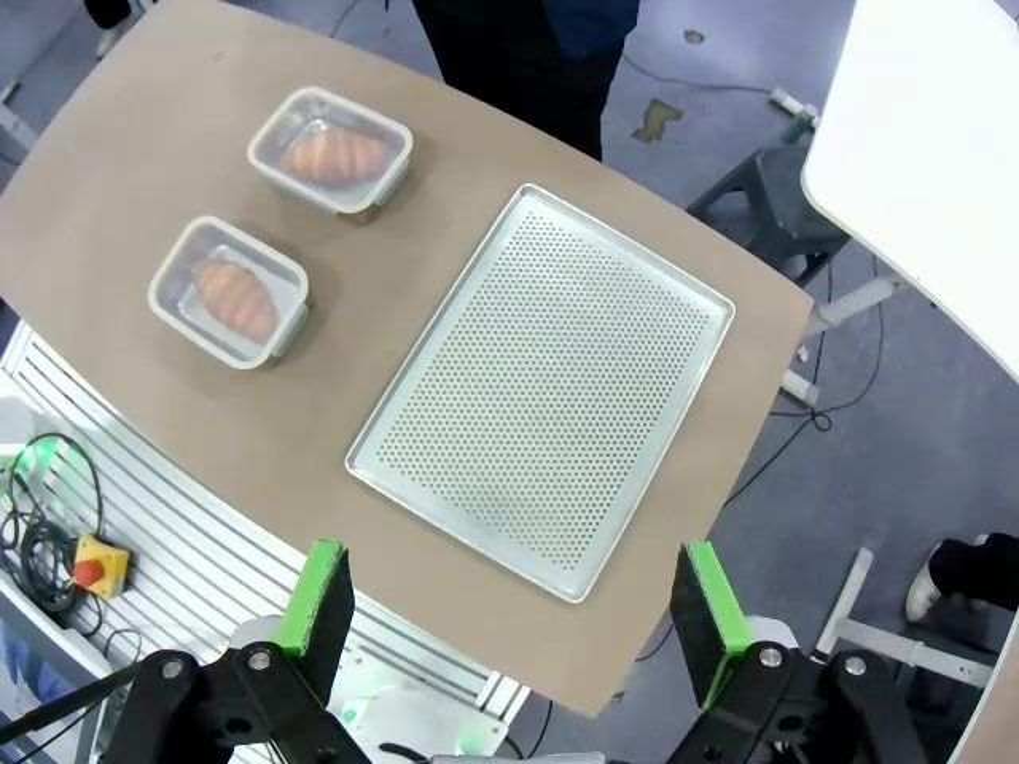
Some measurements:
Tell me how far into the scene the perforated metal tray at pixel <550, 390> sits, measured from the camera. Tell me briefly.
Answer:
0.652 metres from the camera.
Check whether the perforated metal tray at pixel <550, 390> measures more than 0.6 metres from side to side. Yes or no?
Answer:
no
